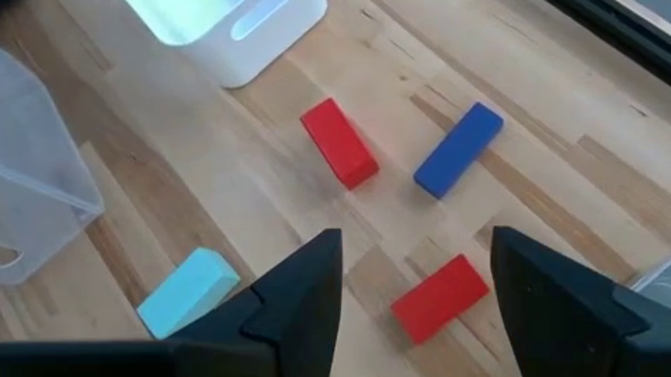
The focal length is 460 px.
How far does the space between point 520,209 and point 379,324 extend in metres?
0.13

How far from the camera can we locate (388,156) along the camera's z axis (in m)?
0.35

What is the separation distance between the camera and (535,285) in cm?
7.9

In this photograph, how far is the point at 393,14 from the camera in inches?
15.15

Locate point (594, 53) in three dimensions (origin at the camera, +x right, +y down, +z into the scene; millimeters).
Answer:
(202, -105, 331)

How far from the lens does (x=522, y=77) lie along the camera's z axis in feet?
1.12

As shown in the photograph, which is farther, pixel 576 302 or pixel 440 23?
pixel 440 23

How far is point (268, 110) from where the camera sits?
1.273ft

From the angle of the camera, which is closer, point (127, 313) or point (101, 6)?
point (127, 313)

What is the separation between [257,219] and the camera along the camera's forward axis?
1.188 feet

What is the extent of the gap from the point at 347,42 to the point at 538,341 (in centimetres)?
34.6

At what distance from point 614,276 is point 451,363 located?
123 mm

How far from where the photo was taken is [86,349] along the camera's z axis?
3.9cm

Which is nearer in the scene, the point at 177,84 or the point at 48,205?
the point at 48,205

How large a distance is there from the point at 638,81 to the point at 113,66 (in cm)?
45.4

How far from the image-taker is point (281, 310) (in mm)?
69

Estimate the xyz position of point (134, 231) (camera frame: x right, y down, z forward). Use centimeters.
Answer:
(-16.1, 3.5, 38.5)

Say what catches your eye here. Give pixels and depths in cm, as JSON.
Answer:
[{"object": "red block", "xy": [340, 143], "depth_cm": 33.1}, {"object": "purple block", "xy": [456, 149], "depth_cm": 32.4}]
